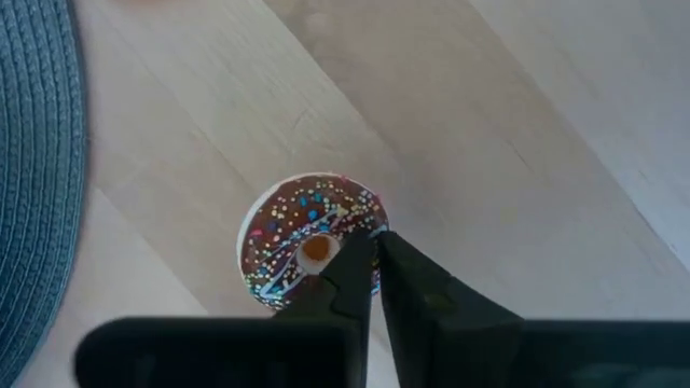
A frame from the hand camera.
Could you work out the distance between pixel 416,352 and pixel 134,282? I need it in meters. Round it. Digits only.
0.13

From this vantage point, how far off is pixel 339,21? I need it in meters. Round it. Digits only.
0.12

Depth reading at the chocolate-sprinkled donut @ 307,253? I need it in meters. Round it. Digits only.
0.11

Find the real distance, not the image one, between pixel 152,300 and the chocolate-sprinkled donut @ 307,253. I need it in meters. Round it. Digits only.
0.08

